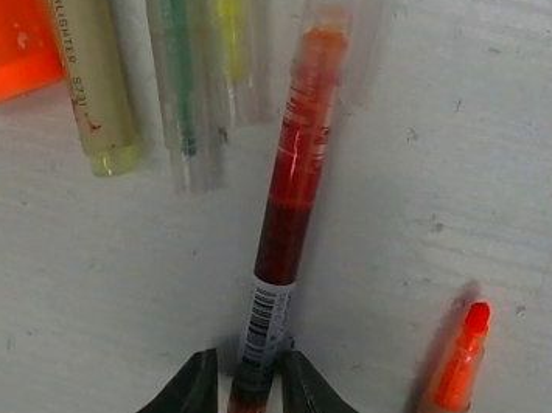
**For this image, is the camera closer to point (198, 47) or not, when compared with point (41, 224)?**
Yes

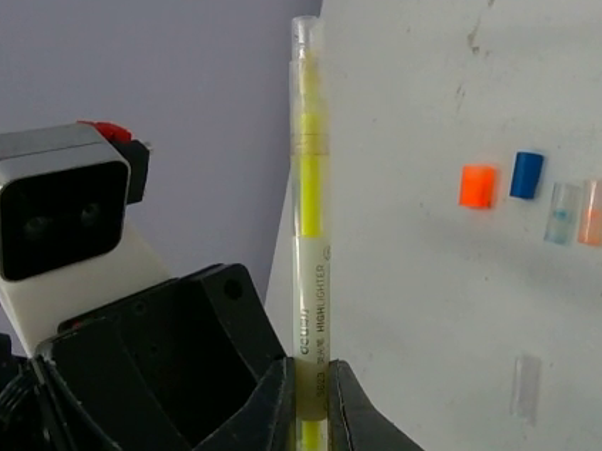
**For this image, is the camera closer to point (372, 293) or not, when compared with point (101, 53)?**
Yes

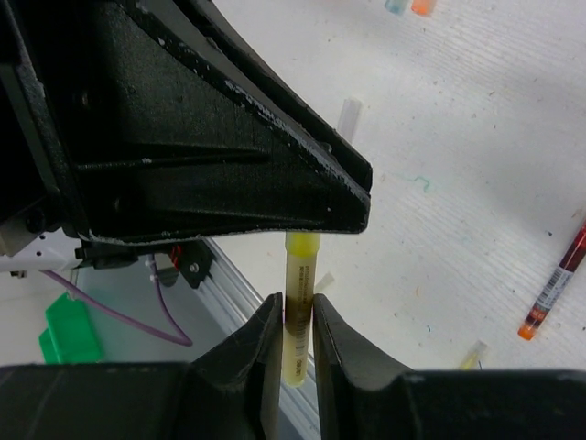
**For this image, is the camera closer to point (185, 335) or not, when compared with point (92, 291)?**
Yes

